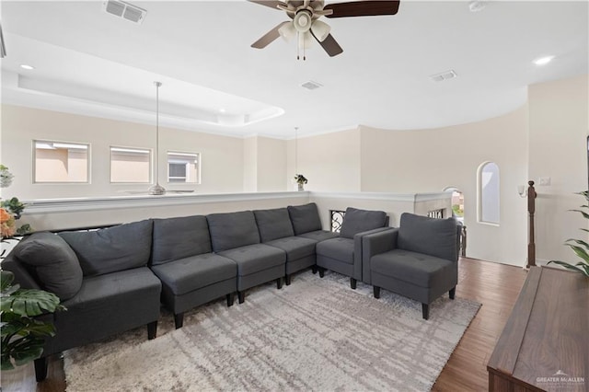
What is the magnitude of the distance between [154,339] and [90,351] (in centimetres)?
44

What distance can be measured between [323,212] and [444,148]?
4.10 meters

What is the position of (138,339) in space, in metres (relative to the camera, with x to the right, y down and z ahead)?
(-1.35, 1.24, 2.16)

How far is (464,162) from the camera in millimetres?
6203

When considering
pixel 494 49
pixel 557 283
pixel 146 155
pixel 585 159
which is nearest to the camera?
pixel 557 283

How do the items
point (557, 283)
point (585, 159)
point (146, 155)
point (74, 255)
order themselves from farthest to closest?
point (146, 155), point (585, 159), point (74, 255), point (557, 283)

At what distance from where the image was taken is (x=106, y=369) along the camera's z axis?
1799 mm

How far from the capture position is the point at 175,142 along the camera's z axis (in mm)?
5875

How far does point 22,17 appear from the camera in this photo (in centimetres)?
212

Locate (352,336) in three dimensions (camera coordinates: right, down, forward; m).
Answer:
(0.50, 1.23, 2.19)

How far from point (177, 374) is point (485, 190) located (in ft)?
23.7

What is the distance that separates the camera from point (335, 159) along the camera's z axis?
21.7ft

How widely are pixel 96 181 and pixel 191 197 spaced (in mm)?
3012

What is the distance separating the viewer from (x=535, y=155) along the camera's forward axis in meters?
3.63

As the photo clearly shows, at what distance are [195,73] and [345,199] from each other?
291 cm

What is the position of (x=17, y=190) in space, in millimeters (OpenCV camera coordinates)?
(-4712, -86, 4254)

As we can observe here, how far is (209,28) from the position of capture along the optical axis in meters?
2.30

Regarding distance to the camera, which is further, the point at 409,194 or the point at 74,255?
the point at 409,194

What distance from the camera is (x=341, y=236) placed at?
380cm

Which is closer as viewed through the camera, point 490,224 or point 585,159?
point 585,159

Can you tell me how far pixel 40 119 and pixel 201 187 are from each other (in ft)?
10.1

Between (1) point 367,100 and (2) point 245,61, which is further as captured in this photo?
(1) point 367,100

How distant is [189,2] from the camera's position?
198cm
